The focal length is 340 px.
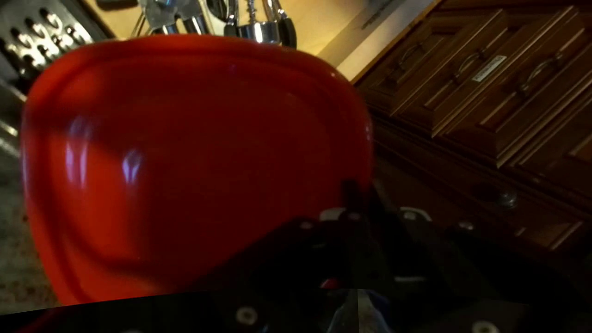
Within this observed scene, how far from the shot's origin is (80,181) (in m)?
0.17

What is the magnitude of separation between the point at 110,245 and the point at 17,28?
0.17 m

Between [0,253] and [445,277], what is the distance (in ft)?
0.63

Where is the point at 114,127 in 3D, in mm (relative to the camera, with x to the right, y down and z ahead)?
(-91, -20, 169)

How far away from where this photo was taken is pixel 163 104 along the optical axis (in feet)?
0.54

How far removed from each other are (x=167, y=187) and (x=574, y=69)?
0.65m

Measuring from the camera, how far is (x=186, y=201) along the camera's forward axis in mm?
183

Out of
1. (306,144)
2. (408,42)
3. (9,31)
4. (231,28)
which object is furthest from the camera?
(408,42)

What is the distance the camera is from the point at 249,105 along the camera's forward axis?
166 millimetres

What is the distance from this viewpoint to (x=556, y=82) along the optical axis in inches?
21.86

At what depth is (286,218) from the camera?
178 millimetres

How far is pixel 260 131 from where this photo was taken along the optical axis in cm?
17.0

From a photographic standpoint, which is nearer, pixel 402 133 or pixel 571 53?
pixel 571 53

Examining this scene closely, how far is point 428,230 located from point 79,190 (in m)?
0.17

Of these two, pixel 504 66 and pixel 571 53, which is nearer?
pixel 571 53

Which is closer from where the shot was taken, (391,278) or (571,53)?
(391,278)

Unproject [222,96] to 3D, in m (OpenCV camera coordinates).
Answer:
(-0.036, -0.034, 0.164)

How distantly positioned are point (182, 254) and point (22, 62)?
7.00 inches

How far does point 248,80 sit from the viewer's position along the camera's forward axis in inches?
6.25

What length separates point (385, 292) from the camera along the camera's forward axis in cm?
8.0

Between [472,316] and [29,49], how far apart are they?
0.29 meters

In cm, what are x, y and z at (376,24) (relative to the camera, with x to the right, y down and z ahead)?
(6.3, -11.7, 27.6)

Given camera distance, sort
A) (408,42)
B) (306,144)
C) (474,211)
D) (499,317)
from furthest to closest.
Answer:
(408,42)
(474,211)
(306,144)
(499,317)
